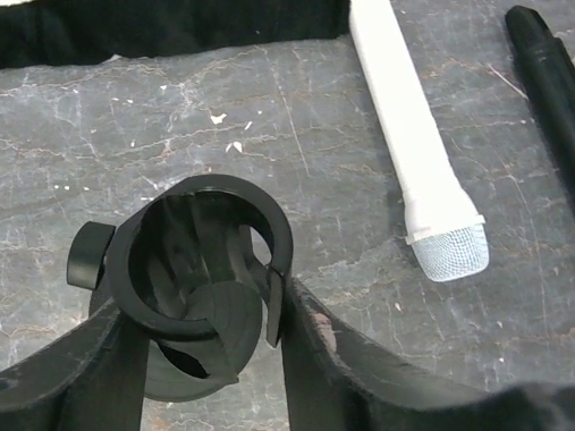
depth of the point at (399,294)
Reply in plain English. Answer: The depth of the point at (399,294) is 352 mm.
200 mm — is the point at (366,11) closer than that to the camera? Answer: No.
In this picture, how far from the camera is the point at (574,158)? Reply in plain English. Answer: The photo places the point at (574,158) at a depth of 364 mm.
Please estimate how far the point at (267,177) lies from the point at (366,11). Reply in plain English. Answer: The point at (267,177) and the point at (366,11) are 136 mm apart.
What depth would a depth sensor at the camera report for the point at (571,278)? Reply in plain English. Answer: In camera coordinates, the point at (571,278) has a depth of 374 mm.
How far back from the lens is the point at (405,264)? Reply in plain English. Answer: The camera is separated from the point at (405,264) by 357 mm.
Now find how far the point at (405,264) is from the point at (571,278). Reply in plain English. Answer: The estimated distance from the point at (405,264) to the point at (571,278) is 120 mm.
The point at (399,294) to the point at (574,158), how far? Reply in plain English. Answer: The distance from the point at (399,294) to the point at (574,158) is 151 mm.
